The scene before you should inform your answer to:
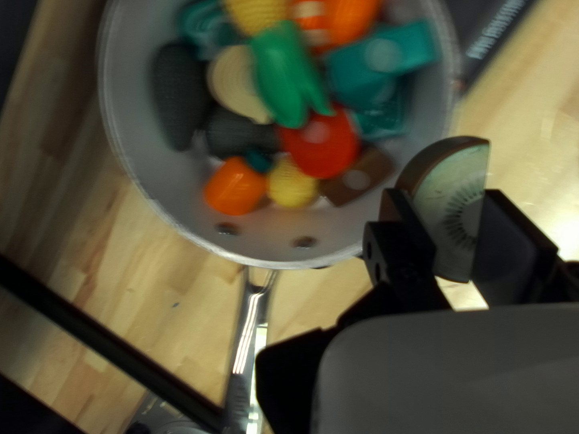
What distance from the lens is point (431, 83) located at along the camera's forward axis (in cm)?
22.9

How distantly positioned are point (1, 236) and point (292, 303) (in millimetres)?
340

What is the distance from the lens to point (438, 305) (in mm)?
101

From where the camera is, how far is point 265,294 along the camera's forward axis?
0.851 ft

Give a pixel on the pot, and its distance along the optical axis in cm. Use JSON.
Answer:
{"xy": [154, 193], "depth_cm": 25.0}

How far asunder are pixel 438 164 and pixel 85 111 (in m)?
0.380

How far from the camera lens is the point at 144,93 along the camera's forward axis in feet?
0.854

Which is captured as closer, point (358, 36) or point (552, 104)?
point (358, 36)

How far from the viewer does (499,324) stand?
77mm

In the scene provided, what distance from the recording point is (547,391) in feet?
0.214

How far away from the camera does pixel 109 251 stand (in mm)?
450

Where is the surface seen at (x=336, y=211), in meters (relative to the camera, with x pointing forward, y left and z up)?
(0.287, -0.031, 0.004)

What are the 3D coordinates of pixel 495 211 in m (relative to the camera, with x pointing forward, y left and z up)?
(0.139, -0.065, 0.002)

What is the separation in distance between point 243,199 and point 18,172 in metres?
0.314

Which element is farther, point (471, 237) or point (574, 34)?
point (574, 34)

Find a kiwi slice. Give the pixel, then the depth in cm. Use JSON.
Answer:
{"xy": [452, 187], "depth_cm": 14.8}

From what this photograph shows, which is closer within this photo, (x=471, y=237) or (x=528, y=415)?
(x=528, y=415)

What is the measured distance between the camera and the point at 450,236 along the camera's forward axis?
152mm

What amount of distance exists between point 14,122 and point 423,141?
1.347 feet
